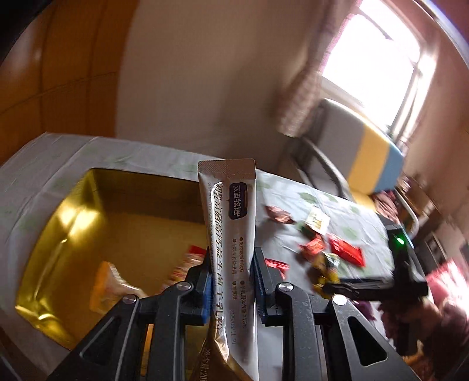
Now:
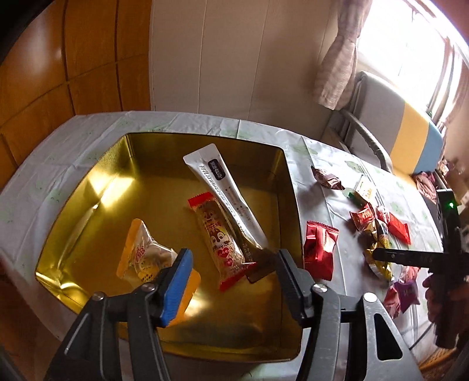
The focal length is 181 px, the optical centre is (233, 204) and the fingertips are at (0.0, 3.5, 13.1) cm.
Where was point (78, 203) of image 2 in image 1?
[50, 236]
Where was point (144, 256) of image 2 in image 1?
[114, 294]
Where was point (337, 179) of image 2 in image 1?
[288, 216]
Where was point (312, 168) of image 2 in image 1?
[263, 205]
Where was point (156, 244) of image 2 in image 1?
[124, 285]
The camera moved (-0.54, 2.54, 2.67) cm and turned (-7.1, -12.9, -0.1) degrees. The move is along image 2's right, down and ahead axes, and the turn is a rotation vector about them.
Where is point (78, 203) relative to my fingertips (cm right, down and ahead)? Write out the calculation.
Same point in image 1: (50, 236)
Lens distortion: too large to triangulate
Estimated depth ≈ 17.9 cm
Right of the camera ≈ -21.1 cm
Down from the camera ≈ -0.2 cm
Offset = (right, down, depth) − fingertips = (-21.1, -0.2, 17.9) − (0.0, 3.5, 13.1) = (-21.1, -3.7, 4.8) cm
Between the fingers? no
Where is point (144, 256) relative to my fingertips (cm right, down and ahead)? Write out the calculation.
Same point in image 1: (114, 294)
Lens distortion: too large to triangulate
Estimated depth ≈ 14.8 cm
Right of the camera ≈ -8.3 cm
Down from the camera ≈ 4.8 cm
Offset = (right, down, depth) − fingertips = (-8.3, 4.8, 14.8) − (0.0, 3.5, 13.1) = (-8.3, 1.3, 1.7) cm
Between the fingers? no
